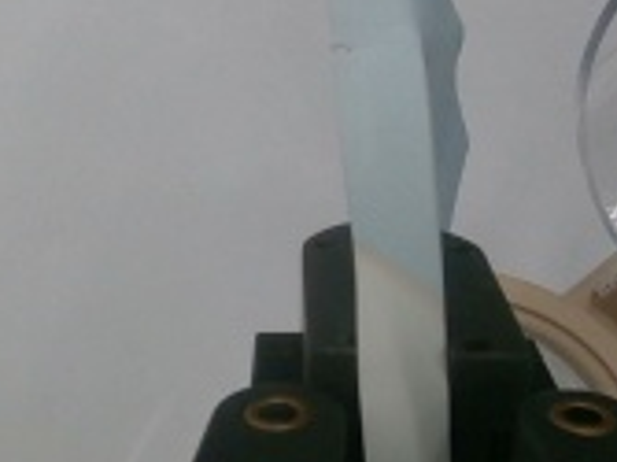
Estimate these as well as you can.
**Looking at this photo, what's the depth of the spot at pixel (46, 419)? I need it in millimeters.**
Approx. 232 millimeters

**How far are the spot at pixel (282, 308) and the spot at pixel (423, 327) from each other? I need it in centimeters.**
Approx. 16.5 centimeters

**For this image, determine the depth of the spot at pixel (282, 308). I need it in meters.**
Approx. 0.250 meters

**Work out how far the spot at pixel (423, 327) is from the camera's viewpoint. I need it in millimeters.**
Approx. 87 millimeters

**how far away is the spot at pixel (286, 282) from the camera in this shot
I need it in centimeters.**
Approx. 25.3 centimeters

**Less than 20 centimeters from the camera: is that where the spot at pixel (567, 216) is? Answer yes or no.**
No

